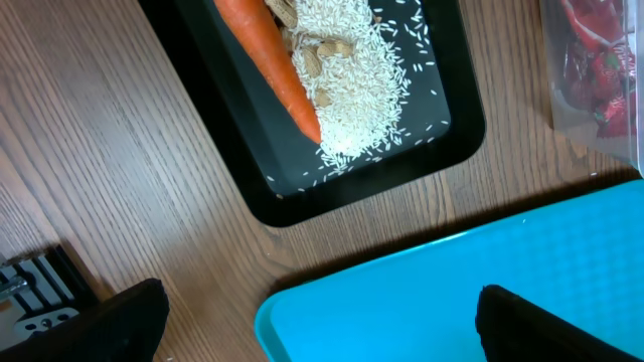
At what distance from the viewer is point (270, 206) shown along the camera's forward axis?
281 mm

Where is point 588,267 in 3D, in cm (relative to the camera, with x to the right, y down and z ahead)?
(26.4, 8.6, 32.3)

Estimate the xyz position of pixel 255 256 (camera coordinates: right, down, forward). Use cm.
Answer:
(-6.7, 7.3, 31.9)

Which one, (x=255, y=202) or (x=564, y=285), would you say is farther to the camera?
(x=564, y=285)

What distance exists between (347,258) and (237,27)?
22.1 centimetres

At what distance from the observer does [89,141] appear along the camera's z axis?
0.278m

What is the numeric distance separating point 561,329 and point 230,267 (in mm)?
298

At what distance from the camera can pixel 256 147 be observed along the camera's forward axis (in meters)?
0.277

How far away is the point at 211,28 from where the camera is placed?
244mm

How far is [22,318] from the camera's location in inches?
12.02

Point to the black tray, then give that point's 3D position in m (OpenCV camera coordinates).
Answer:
(273,205), at (-0.044, 0.020, 0.284)

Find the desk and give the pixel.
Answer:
(102, 151)

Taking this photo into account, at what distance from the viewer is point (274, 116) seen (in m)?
0.268

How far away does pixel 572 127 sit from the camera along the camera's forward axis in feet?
0.841

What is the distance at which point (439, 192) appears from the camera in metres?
0.297

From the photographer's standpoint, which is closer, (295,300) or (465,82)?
(465,82)

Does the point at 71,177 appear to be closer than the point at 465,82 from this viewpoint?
No

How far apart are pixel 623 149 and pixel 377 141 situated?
161mm

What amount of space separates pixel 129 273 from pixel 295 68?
0.854 ft
